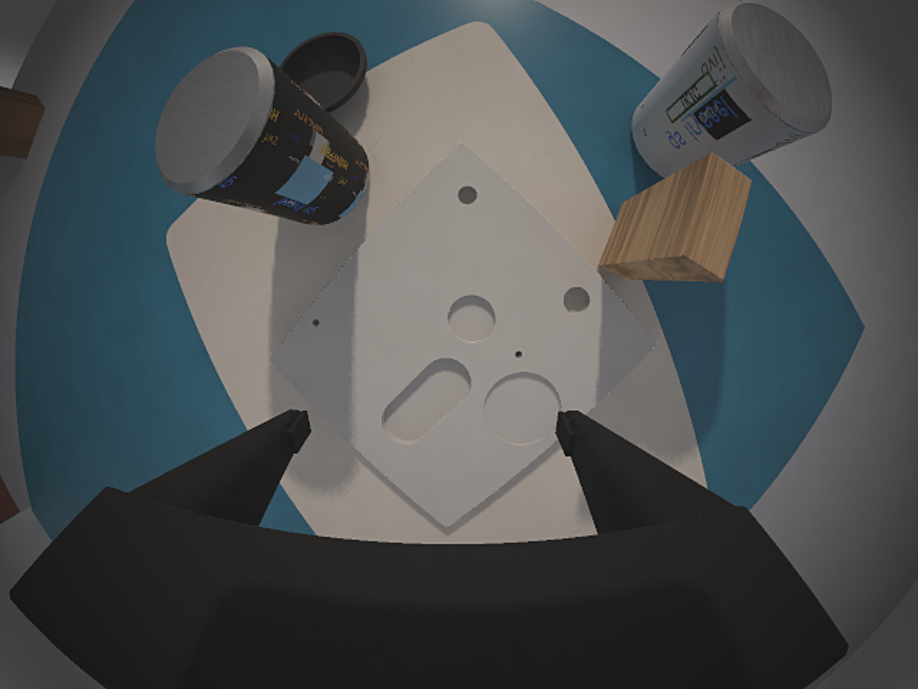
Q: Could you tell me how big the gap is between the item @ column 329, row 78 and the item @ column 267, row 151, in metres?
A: Around 0.009 m.
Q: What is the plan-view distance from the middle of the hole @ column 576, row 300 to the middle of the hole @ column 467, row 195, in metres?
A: Around 0.089 m.
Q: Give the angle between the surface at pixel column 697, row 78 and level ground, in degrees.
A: Around 90 deg.
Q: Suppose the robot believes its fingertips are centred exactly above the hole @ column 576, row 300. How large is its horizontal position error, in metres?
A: Around 0.081 m.
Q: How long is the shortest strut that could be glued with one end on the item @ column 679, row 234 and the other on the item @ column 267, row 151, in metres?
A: Around 0.152 m.
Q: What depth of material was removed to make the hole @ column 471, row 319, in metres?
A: Around 0.004 m.
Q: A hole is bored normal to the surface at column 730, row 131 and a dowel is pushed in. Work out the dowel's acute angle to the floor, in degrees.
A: Around 0 deg.
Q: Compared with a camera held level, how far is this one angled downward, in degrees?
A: Around 79 deg.
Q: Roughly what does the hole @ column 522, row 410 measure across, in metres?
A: Around 0.048 m.
